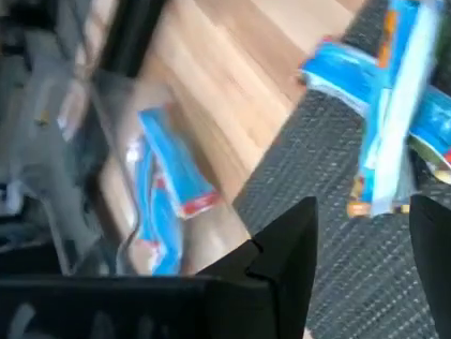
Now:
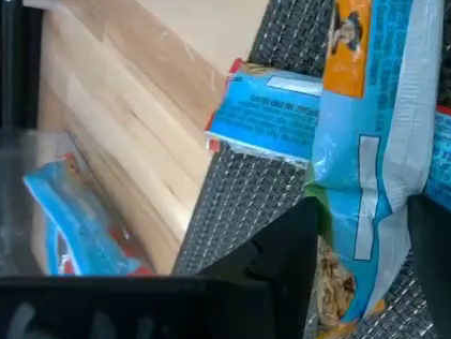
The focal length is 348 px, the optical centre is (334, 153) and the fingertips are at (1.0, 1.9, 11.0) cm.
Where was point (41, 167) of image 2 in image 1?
[148, 109]
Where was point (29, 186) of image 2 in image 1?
[140, 119]
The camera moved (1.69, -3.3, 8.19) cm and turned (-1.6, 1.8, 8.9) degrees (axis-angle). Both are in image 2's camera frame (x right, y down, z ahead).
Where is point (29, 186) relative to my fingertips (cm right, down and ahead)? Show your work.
Match in image 1: (140, 119)
Lens distortion: small
With the camera's turn undone = (140, 119) rotated by (1.6, -1.8, -8.9) degrees = (121, 140)
Disparity in x = 121 - 29 = 92 px
Pixels from centre = 121 - 334 = -213 px
Depth = (focal length · move right - pixels from centre · move ahead) / disparity = (348 · 1.69 - (-213) · 8.19) / 92 = (588.12 - (-1744.47)) / 92 = 2332.59 / 92 = 25.4 cm
Right of the camera ≈ -22.6 cm
Down from the camera ≈ 2.4 cm
Offset = (right, down, depth) - fingertips = (-22.6, 2.4, 25.4) - (1.0, 1.9, 11.0) = (-23.6, 0.5, 14.4) cm
Between the fingers? no
